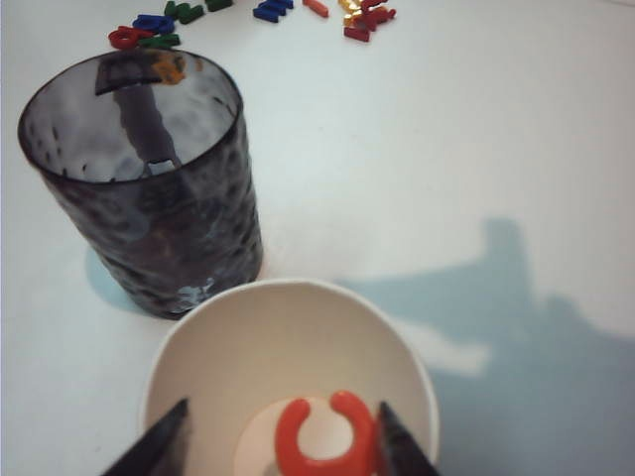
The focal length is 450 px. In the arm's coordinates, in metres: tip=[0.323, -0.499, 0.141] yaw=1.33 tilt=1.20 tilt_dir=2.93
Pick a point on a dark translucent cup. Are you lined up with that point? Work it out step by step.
Dark translucent cup: at (133, 136)
Going straight down, the gripper lands: below the image
Offset right in the image ≈ -0.086 m
Offset up in the image ≈ 0.139 m
Image right, in the arm's axes = (cos(yaw), sin(yaw)) = (cos(1.33), sin(1.33)) = (0.238, 0.971)
Image up, in the arm's axes = (-sin(yaw), cos(yaw)) = (-0.971, 0.238)
Move = offset right * image right + offset up * image up = -0.086 * (0.238, 0.971) + 0.139 * (-0.971, 0.238) = (-0.155, -0.050) m
Target = tip + move = (0.323, -0.499) + (-0.155, -0.050) = (0.168, -0.549) m
Length of the move = sqrt((-0.155)^2 + (-0.050)^2) = 0.163 m
Lined up (within 0.02 m)? 0.163 >= 0.02, so no
